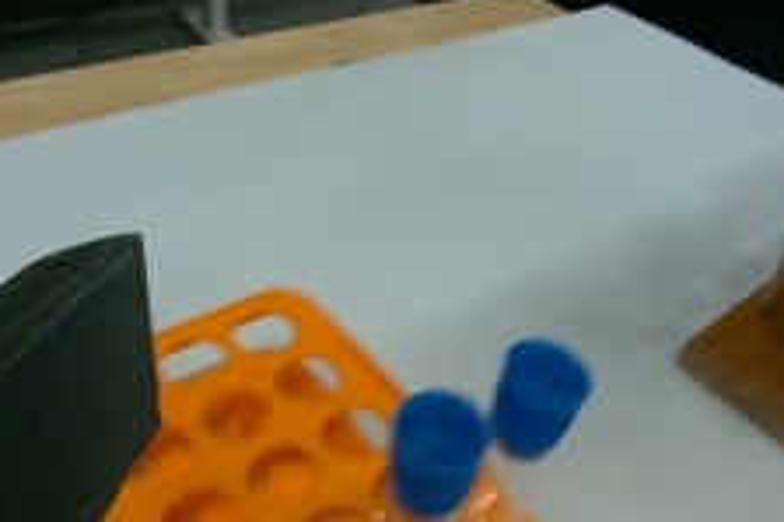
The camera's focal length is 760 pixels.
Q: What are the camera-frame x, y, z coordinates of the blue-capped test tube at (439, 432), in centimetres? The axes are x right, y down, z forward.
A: (0.2, 3.1, 12.3)
